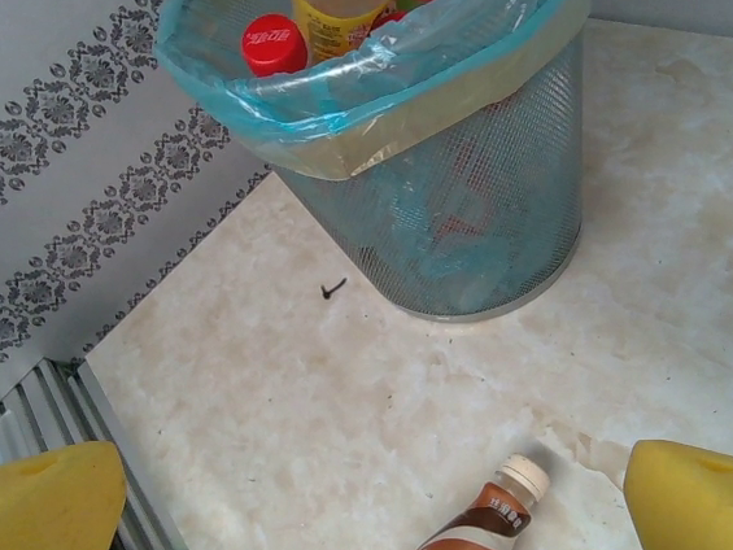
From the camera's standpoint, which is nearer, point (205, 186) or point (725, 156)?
point (725, 156)

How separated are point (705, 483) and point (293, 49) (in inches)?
10.14

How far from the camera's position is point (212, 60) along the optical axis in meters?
0.33

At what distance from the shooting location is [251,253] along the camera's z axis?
2.000ft

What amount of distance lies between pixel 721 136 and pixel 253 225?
49.9 centimetres

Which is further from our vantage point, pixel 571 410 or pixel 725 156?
pixel 725 156

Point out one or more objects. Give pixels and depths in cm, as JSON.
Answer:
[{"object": "light-blue bag", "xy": [462, 66], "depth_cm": 22.8}, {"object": "small dark screw", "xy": [334, 289], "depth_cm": 52.8}, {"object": "red cap", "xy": [274, 46], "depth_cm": 26.4}, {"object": "brown bottle", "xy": [475, 542], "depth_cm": 31.1}]

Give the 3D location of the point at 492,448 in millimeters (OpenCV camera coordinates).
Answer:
(95, 131, 383)

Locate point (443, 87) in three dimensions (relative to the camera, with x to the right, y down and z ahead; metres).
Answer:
(0.035, -0.085, 0.231)

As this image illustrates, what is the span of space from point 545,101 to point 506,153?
0.116 ft

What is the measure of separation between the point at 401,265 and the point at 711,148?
0.30 meters

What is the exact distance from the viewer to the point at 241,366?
52.2 cm

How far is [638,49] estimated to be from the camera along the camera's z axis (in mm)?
542

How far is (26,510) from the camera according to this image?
2.74 inches

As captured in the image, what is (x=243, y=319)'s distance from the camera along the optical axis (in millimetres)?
556

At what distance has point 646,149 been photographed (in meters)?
0.47

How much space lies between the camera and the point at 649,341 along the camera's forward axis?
0.38 metres

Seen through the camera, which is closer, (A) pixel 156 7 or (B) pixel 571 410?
(B) pixel 571 410
